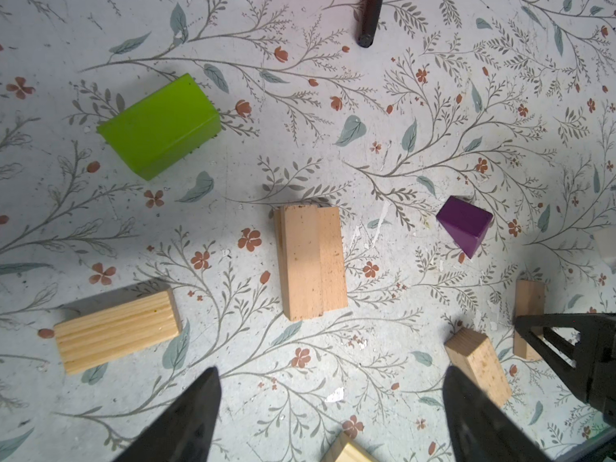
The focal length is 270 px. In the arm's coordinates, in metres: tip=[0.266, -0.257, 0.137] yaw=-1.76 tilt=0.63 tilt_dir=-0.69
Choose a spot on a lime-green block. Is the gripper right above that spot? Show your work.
Lime-green block: pixel (162, 127)
Where the gripper would land: (275, 310)
Error right in the image ≈ -0.074 m
Error up in the image ≈ 0.113 m
Image right, in the arm's axes = (cos(yaw), sin(yaw)) = (cos(-1.76), sin(-1.76)) = (-0.188, -0.982)
Image up, in the arm's axes = (-sin(yaw), cos(yaw)) = (0.982, -0.188)
Move = error right · image right + error up · image up = -0.074 · (-0.188, -0.982) + 0.113 · (0.982, -0.188) = (0.125, 0.051) m
New position = tip + move = (0.266, -0.257) + (0.125, 0.051) = (0.391, -0.206) m
Length of the move = √(0.125² + 0.051²) = 0.135 m
Lined up (within 0.02 m)? 0.135 ≥ 0.02, so no
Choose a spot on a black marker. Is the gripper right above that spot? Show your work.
Black marker: pixel (369, 29)
Where the gripper would land: (275, 310)
Error right in the image ≈ 0.074 m
Error up in the image ≈ 0.219 m
Image right, in the arm's axes = (cos(yaw), sin(yaw)) = (cos(-1.76), sin(-1.76)) = (-0.188, -0.982)
Image up, in the arm's axes = (-sin(yaw), cos(yaw)) = (0.982, -0.188)
Move = error right · image right + error up · image up = 0.074 · (-0.188, -0.982) + 0.219 · (0.982, -0.188) = (0.201, -0.114) m
New position = tip + move = (0.266, -0.257) + (0.201, -0.114) = (0.467, -0.371) m
Length of the move = √(0.201² + (-0.114)²) = 0.231 m
Lined up (within 0.02 m)? 0.231 ≥ 0.02, so no
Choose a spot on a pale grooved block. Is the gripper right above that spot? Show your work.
Pale grooved block: pixel (95, 339)
Where the gripper would land: (275, 310)
Error right in the image ≈ -0.108 m
Error up in the image ≈ -0.005 m
Image right, in the arm's axes = (cos(yaw), sin(yaw)) = (cos(-1.76), sin(-1.76)) = (-0.188, -0.982)
Image up, in the arm's axes = (-sin(yaw), cos(yaw)) = (0.982, -0.188)
Move = error right · image right + error up · image up = -0.108 · (-0.188, -0.982) + (-0.005) · (0.982, -0.188) = (0.015, 0.107) m
New position = tip + move = (0.266, -0.257) + (0.015, 0.107) = (0.281, -0.150) m
Length of the move = √(0.015² + 0.107²) = 0.108 m
Lined up (within 0.02 m)? 0.108 ≥ 0.02, so no
